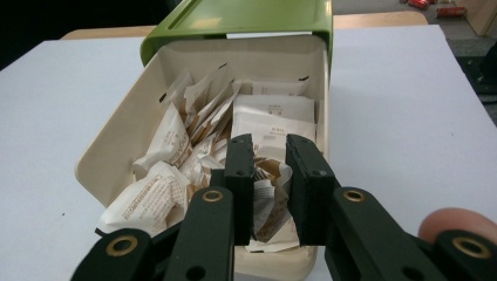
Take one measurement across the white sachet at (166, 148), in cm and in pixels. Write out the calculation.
Real size ≈ 2.9 cm
Endpoints: (153, 140), (184, 159)
Size in pixels = √((184 − 153)² + (159 − 140)²) = 36 px
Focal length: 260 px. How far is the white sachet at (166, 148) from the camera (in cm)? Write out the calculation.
Depth = focal length × real size ÷ size in pixels = 260 × 2.9 ÷ 36 = 20.9 cm
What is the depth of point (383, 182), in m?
0.228
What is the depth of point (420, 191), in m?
0.217
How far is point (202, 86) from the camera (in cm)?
20.4
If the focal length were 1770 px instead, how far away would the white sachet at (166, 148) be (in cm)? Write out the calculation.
Depth = focal length × real size ÷ size in pixels = 1770 × 2.9 ÷ 36 = 142.6 cm
